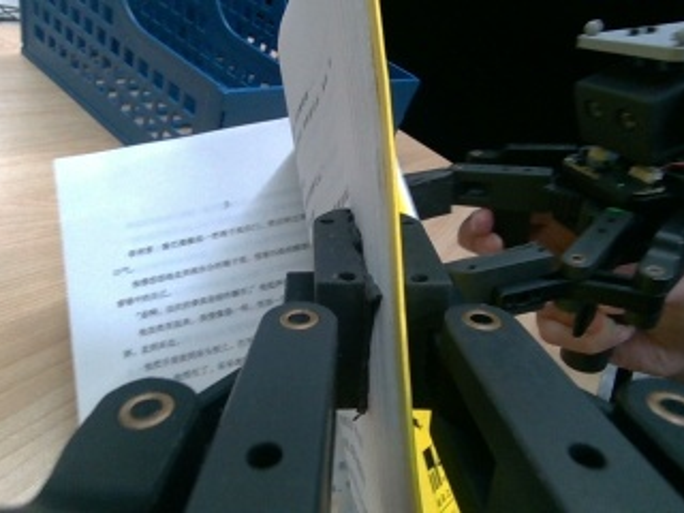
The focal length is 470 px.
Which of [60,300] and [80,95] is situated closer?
[60,300]

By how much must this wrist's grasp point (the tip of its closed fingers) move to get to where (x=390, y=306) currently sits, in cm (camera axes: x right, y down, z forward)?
(0.1, 0.1, -3.4)

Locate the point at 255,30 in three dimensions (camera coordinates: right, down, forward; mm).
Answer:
(-89, -230, 470)

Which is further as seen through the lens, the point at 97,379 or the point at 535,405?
the point at 97,379

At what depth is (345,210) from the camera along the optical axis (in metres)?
0.12

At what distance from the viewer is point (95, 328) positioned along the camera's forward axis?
17.5cm

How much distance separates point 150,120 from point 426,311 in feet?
1.02

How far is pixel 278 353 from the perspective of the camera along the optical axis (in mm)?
67

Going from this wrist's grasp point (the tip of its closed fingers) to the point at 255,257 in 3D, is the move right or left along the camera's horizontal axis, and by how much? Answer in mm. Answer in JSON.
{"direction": "left", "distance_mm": 41}

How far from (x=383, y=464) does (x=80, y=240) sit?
0.15 meters

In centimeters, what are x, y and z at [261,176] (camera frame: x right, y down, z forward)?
(-3.3, -3.2, 18.8)

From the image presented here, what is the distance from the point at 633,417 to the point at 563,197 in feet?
0.57

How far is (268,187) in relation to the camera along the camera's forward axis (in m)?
0.19

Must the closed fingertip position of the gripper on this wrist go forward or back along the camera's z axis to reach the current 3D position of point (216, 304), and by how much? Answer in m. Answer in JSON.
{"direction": "forward", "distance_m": 0.062}

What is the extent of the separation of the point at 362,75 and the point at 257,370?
6.0cm

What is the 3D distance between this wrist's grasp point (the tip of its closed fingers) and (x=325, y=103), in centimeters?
5.0

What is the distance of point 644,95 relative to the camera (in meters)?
0.17

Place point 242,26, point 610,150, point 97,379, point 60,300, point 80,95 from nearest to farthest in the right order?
point 97,379
point 610,150
point 60,300
point 80,95
point 242,26

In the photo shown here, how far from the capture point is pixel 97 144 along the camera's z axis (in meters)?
0.34

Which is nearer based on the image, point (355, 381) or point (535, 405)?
point (535, 405)

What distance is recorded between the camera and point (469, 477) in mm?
67

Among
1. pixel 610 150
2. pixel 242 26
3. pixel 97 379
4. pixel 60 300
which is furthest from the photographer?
pixel 242 26

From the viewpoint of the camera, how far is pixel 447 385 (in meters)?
0.07

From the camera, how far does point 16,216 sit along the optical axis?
262 mm

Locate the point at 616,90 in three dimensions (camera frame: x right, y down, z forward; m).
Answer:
(0.105, -0.063, 0.177)

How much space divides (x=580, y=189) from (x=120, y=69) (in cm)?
31.0

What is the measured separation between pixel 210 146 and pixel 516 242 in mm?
157
